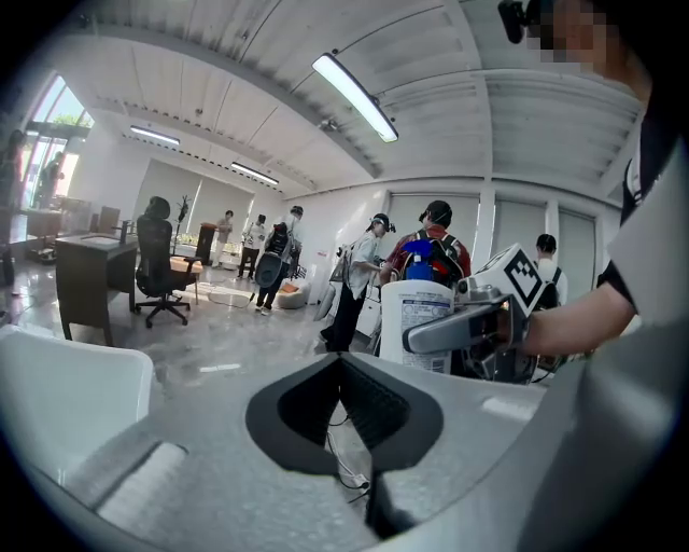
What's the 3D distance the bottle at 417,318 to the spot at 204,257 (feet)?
17.6 feet
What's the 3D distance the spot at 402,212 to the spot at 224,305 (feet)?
10.7 feet
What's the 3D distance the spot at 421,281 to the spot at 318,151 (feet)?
10.9 feet
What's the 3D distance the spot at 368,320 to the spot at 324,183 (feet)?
11.3 feet
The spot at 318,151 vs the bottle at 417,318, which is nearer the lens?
the bottle at 417,318
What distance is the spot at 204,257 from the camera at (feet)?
12.4 feet
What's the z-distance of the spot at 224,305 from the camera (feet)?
6.8 feet
